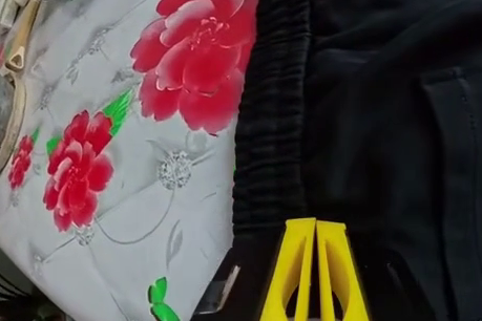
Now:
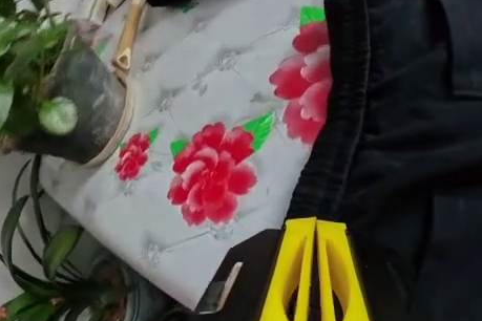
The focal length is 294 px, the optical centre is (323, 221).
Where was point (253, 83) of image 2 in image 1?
[116, 60]
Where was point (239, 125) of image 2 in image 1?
[100, 110]
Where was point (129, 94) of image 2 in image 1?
[18, 95]
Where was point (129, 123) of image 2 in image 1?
[20, 125]
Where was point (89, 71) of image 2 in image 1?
out of view
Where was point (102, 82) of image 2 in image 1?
out of view
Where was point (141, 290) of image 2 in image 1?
hidden
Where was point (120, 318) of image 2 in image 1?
out of view
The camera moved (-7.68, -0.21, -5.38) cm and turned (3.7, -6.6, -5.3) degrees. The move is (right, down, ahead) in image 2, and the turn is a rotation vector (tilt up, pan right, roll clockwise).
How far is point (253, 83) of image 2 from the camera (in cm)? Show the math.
Same point in image 1: (116, 60)
Lens distortion: too large to triangulate
Depth by eye ≈ 29.2 cm
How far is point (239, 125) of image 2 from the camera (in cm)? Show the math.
Same point in image 1: (100, 110)
Lens distortion: too large to triangulate
Depth by eye ≈ 28.9 cm
